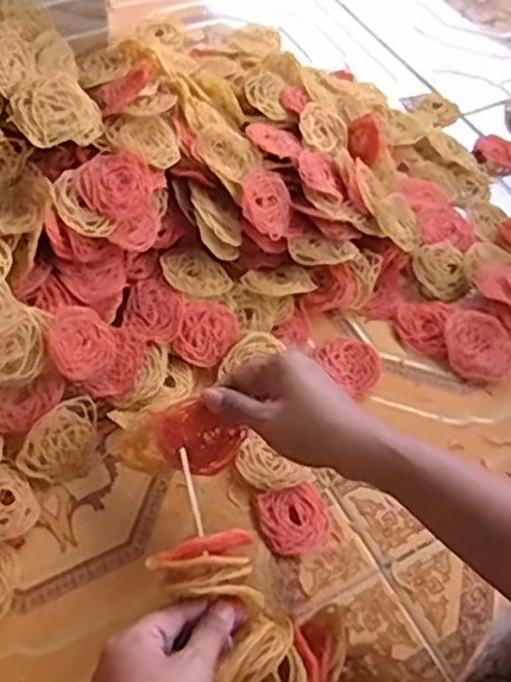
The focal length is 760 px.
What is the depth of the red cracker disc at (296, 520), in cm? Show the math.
Endpoints: (257, 529), (330, 513)
True size ≈ 5.7 cm
Apparent size = √((330 - 257)² + (529 - 513)²) = 75 px
Distance = focal length · true size / apparent size = 760 · 5.7 / 75 = 57.8 cm
